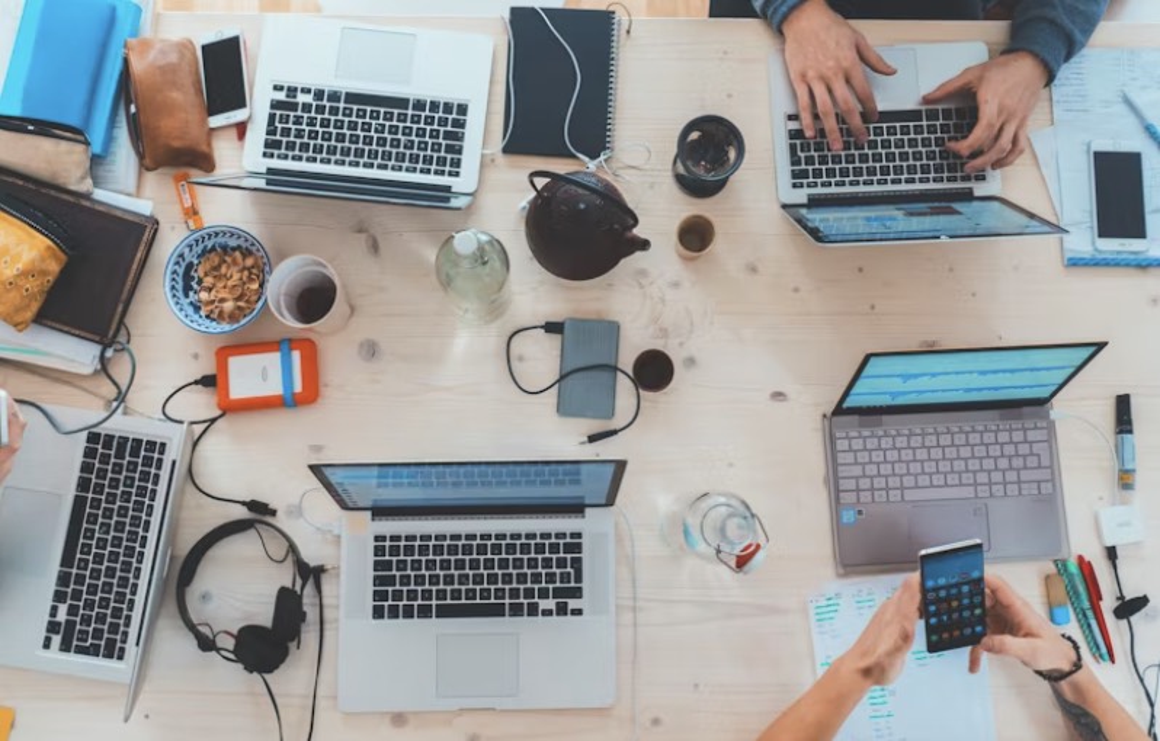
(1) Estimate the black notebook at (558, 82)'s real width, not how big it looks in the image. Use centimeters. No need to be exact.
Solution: 15cm wide.
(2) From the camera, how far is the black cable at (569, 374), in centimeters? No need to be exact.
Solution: Somewhere near 132cm.
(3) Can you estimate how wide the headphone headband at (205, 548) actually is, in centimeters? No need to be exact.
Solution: 17cm
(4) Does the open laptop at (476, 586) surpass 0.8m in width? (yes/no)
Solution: no
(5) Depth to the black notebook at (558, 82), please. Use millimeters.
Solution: Somewhere near 1374mm.
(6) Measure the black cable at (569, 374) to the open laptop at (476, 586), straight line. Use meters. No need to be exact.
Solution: Around 0.30m, point to point.
